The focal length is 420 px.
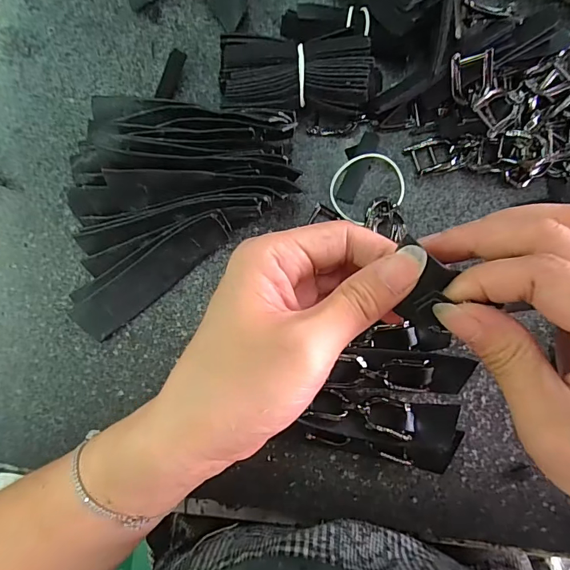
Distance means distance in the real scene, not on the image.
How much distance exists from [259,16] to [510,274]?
0.789ft

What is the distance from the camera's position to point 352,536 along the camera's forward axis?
24.0cm

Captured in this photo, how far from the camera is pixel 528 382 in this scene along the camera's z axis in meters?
0.156

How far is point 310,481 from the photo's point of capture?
0.272 m

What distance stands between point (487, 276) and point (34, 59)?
32.0 cm

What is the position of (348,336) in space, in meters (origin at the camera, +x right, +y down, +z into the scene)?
(0.024, 0.020, 0.164)

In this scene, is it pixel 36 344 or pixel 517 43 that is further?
pixel 36 344

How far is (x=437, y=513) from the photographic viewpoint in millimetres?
266

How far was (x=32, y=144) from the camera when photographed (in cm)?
29.1

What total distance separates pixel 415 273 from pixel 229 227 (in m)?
0.137

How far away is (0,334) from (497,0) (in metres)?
0.397

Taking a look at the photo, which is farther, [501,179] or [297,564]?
[501,179]

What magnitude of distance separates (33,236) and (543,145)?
0.334 meters

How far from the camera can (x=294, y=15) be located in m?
0.262

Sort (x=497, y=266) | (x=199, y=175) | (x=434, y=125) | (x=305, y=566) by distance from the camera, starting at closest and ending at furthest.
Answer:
(x=497, y=266) → (x=305, y=566) → (x=199, y=175) → (x=434, y=125)

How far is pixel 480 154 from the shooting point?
0.263m

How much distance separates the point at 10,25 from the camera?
293 millimetres

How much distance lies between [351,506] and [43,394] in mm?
215

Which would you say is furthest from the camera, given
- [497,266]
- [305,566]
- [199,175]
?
[199,175]

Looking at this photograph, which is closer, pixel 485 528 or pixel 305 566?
pixel 305 566

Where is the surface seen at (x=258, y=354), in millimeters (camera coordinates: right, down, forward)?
(-9, 25, 151)

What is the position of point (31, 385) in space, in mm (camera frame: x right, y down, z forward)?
(-171, 68, 285)

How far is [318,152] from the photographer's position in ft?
0.919
